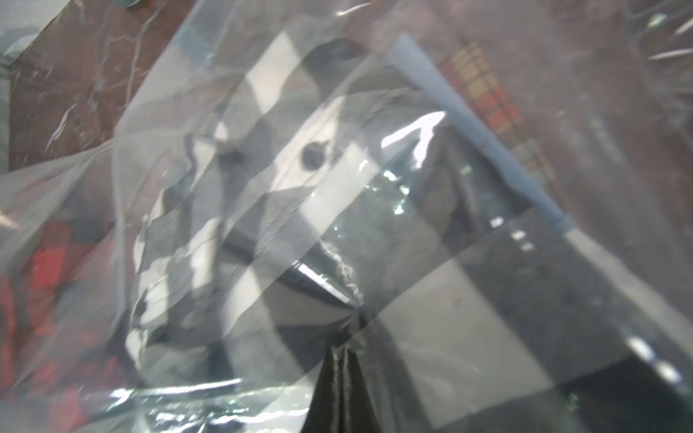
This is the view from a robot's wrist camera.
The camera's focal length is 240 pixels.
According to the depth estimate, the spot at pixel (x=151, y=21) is two hundred eighty-six millimetres from the camera.
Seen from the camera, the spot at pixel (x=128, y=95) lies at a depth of three hundred one millimetres.
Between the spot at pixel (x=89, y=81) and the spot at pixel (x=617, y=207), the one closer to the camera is the spot at pixel (x=617, y=207).
